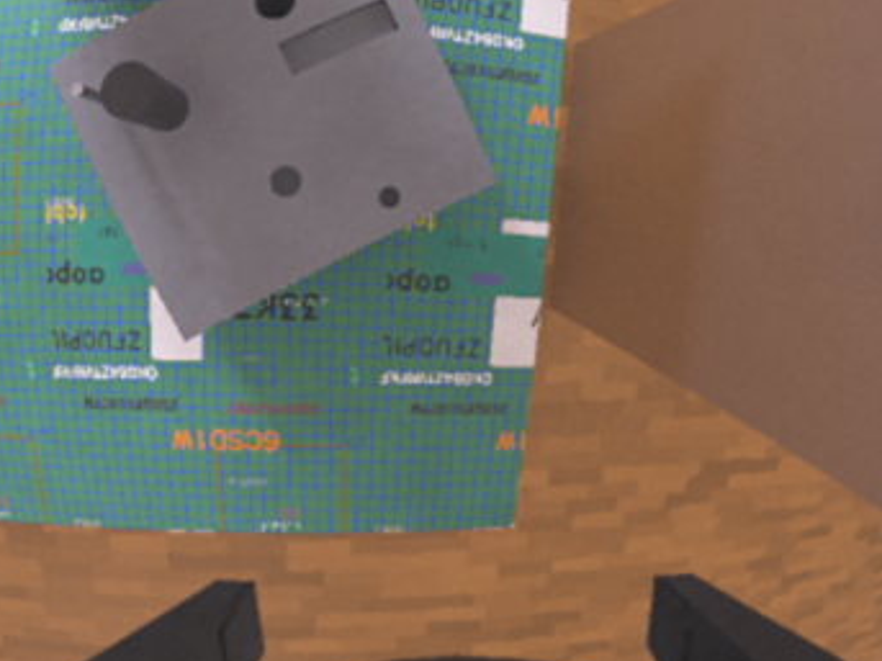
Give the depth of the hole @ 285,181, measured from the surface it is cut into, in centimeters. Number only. 1
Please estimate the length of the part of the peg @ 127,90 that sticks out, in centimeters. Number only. 6
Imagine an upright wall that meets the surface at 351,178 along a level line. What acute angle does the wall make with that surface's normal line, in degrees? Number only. 0
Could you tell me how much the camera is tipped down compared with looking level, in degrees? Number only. 73
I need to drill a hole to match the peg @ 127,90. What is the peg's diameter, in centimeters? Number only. 2
